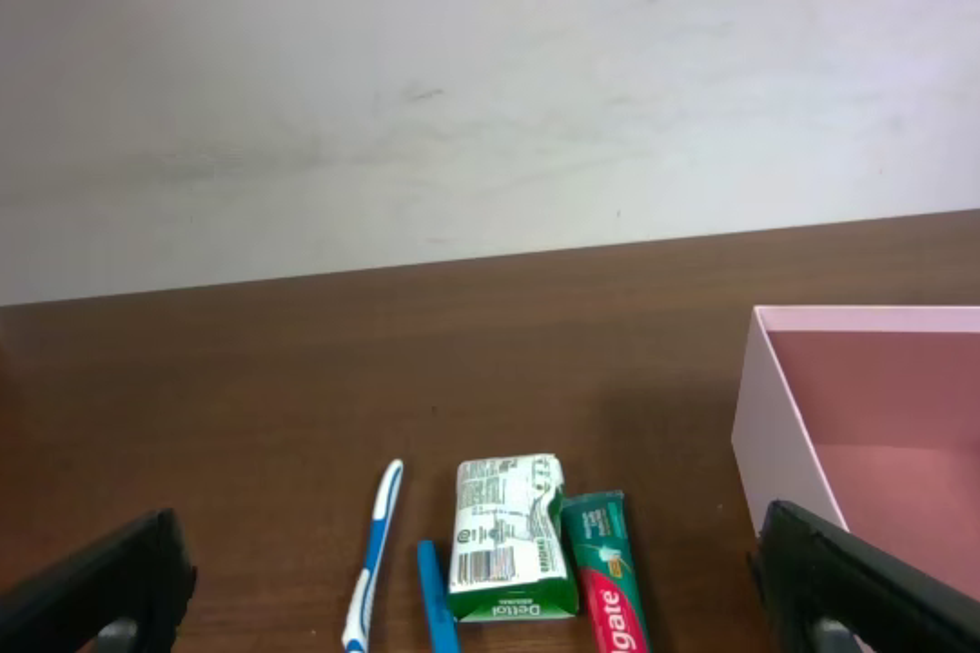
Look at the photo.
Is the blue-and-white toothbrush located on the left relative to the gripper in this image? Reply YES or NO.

YES

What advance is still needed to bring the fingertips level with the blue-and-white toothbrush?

about 5 inches

